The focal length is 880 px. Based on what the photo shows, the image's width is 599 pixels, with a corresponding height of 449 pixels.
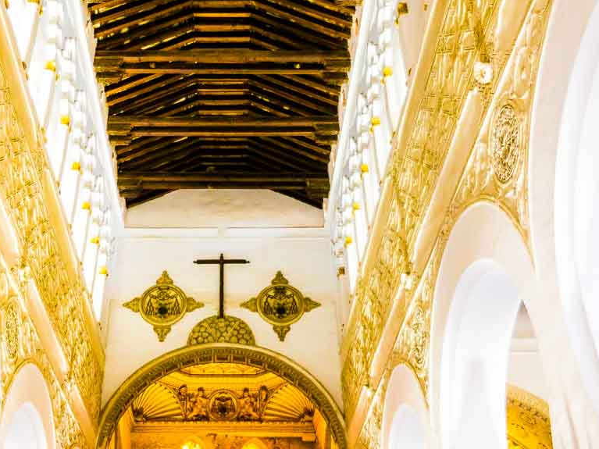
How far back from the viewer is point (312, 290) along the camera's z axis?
11413 mm

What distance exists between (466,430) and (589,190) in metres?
2.37

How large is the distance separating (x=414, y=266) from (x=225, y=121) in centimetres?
456

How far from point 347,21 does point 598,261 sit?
22.1 feet

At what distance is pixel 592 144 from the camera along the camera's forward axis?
370 centimetres

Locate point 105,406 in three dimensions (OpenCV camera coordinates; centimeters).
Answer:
(-234, 219, 1030)

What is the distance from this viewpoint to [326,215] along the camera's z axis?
39.6ft

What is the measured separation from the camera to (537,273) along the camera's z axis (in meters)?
3.91

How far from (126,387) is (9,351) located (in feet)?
15.2

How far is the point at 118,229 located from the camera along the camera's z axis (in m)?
11.5

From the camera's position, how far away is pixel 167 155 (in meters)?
12.2

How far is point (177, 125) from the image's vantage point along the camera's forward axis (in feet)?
34.8

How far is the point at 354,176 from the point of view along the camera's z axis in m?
10.1

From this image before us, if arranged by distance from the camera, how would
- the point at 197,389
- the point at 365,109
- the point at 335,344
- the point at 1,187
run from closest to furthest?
1. the point at 1,187
2. the point at 365,109
3. the point at 335,344
4. the point at 197,389

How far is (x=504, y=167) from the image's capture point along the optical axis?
4447 mm

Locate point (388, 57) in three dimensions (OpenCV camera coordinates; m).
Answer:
(0.78, -1.49, 7.98)

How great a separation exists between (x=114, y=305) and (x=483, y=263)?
706 cm

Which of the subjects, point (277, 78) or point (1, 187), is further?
point (277, 78)

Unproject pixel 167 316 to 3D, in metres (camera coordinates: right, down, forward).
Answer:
(-1.67, 1.17, 10.96)

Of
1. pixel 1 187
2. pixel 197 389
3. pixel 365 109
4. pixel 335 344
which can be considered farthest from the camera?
pixel 197 389

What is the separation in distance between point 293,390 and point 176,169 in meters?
5.16

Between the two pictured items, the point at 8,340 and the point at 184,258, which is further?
the point at 184,258
